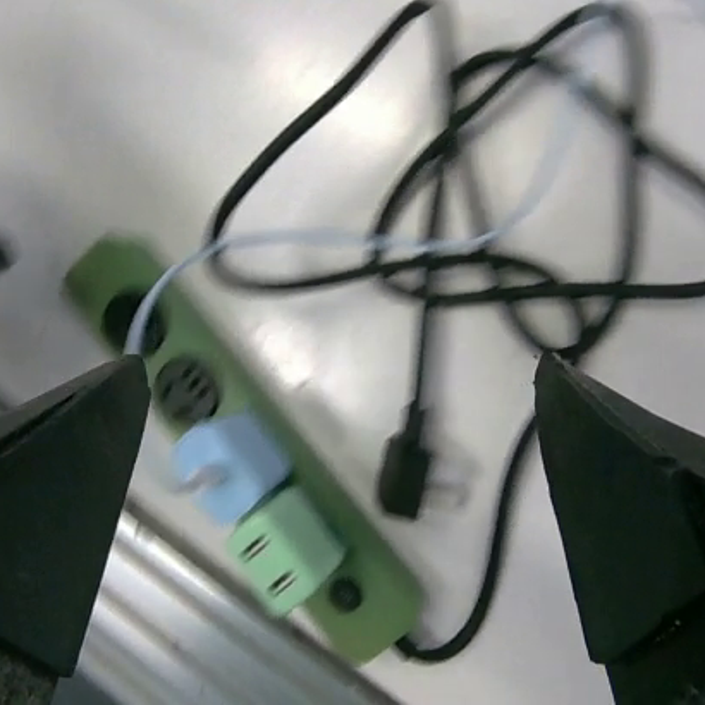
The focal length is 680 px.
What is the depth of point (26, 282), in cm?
39.9
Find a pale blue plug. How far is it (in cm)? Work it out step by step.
Position in the image: (231, 447)
Endpoints: (198, 426), (258, 501)
Size in the image = √((258 − 198)² + (501 − 426)²) = 96 px
True size ≈ 4.1 cm
Depth = focal length × true size / size in the image = 680 × 4.1 / 96 = 29.0 cm
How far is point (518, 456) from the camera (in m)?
0.327
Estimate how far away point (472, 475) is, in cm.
33.8
